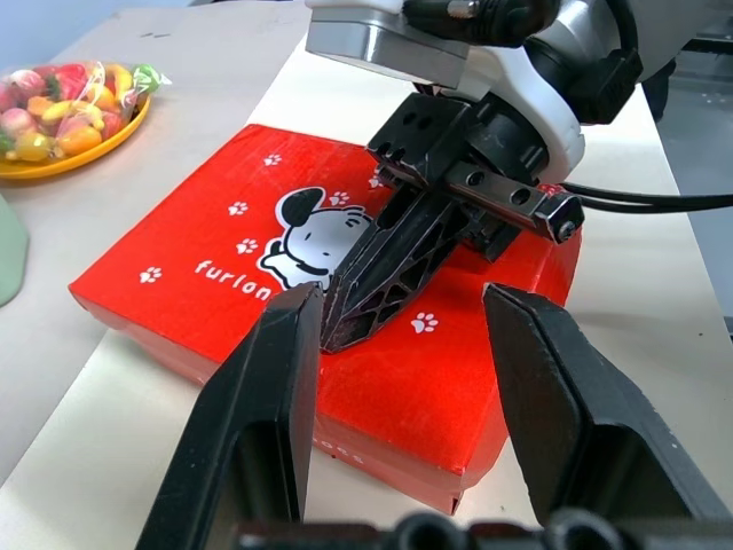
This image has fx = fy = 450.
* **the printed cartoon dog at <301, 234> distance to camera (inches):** 8.9
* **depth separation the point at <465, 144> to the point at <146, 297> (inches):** 2.2
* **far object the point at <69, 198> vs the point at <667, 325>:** point at <69, 198>
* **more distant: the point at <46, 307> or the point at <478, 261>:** point at <46, 307>
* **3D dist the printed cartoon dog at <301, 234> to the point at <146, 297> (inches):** 3.1
